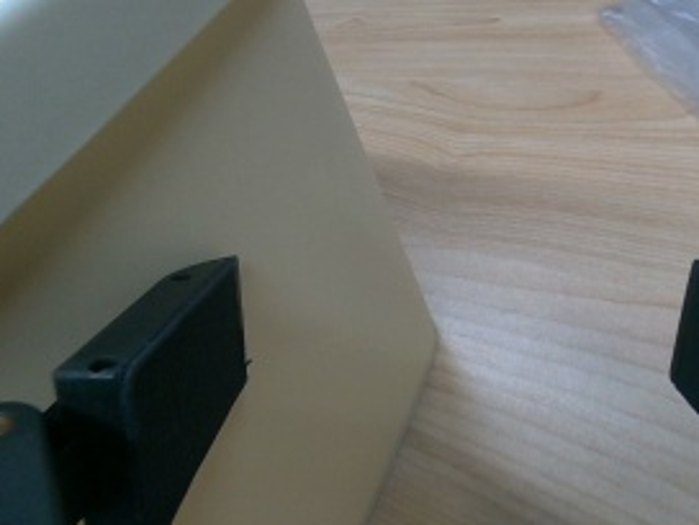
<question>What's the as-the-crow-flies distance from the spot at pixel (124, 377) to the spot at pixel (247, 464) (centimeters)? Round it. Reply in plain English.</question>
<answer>distance from the spot at pixel (124, 377) to the spot at pixel (247, 464) is roughly 5 cm</answer>
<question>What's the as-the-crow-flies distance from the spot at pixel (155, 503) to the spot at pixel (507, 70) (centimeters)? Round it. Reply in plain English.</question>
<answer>distance from the spot at pixel (155, 503) to the spot at pixel (507, 70) is roughly 26 cm</answer>
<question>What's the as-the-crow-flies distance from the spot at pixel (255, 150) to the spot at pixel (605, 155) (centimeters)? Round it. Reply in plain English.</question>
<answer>distance from the spot at pixel (255, 150) to the spot at pixel (605, 155) is roughly 16 cm</answer>
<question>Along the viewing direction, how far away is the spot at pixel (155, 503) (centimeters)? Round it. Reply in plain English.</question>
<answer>The scene depth at the spot at pixel (155, 503) is 7 cm.</answer>
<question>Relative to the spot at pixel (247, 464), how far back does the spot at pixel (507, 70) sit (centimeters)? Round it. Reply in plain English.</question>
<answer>The camera's distance to the spot at pixel (507, 70) is greater than its distance to the spot at pixel (247, 464) by 16 cm.</answer>
